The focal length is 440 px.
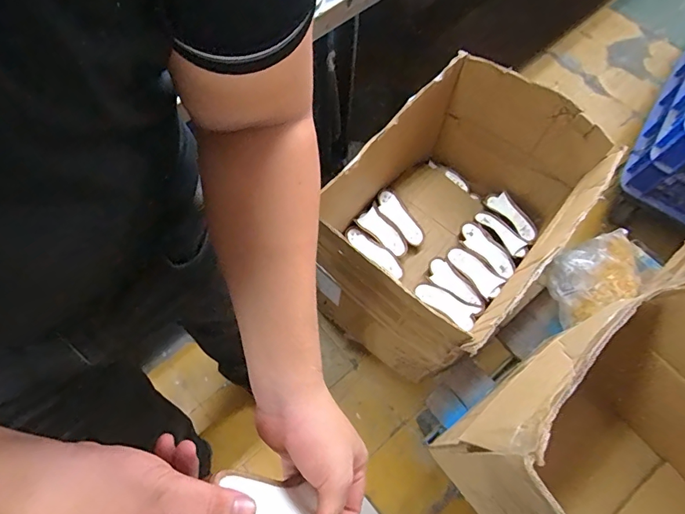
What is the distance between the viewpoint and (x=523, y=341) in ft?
3.46

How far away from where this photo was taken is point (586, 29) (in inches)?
76.19

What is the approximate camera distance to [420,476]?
46.13 inches

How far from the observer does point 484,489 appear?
744 millimetres

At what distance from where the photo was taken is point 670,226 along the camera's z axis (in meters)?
1.43

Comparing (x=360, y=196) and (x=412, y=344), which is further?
(x=360, y=196)

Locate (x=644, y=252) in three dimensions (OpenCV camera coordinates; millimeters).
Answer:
(781, -11, 1194)

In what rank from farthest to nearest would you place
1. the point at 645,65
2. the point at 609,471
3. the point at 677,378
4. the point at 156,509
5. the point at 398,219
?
the point at 645,65 → the point at 398,219 → the point at 609,471 → the point at 677,378 → the point at 156,509

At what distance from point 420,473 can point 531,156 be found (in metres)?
0.92

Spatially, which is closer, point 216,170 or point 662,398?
point 216,170

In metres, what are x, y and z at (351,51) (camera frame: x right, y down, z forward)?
(0.020, -0.537, 1.143)

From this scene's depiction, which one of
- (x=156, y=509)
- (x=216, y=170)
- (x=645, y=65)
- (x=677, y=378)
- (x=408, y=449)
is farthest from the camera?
(x=645, y=65)

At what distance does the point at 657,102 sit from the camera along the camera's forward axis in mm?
1624

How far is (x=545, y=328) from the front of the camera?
1044 mm

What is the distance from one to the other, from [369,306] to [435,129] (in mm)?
630

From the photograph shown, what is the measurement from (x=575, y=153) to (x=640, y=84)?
941mm

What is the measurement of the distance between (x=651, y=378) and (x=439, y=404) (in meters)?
0.38

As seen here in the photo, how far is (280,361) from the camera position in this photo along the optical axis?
37.4 centimetres

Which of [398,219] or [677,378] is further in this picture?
[398,219]

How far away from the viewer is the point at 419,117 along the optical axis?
132.1 cm

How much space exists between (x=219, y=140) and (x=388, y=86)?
179.6 cm

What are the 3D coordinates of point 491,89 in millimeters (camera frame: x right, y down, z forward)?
(387, -440, 1175)

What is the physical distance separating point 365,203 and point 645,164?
0.81m
